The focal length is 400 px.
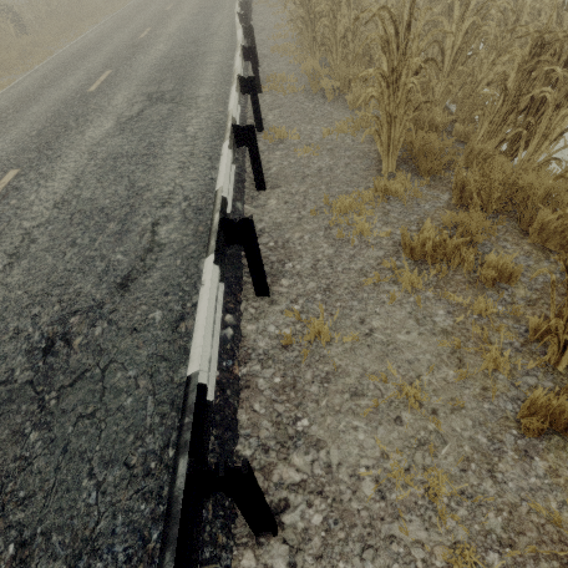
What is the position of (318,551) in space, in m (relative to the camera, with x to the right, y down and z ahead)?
(0.19, 1.54, 2.36)

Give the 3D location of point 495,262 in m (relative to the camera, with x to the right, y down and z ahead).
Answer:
(1.84, -0.20, 3.57)

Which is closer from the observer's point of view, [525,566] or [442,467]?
[525,566]

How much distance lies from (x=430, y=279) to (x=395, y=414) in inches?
56.6

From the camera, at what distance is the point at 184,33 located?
520 inches

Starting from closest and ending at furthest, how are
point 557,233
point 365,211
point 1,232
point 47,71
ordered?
1. point 557,233
2. point 365,211
3. point 1,232
4. point 47,71

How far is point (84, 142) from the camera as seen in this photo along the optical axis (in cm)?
694

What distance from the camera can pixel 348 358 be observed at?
328cm

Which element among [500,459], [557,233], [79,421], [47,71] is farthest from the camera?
[47,71]

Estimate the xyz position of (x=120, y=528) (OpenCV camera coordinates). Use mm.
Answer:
(-986, 1463, 2397)

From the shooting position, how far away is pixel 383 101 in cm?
461

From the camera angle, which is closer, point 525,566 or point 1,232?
point 525,566

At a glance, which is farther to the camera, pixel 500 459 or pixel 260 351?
pixel 260 351

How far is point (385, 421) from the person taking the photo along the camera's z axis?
113 inches

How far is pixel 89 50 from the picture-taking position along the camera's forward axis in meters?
13.6

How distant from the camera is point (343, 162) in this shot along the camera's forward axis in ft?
18.5

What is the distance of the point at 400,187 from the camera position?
4.76m

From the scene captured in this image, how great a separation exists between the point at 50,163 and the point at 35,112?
3540mm

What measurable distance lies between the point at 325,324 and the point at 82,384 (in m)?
2.05

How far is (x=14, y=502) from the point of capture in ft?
8.34

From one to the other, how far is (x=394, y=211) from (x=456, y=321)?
174 cm

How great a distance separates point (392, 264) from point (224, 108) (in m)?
5.23

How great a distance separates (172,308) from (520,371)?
2889 mm
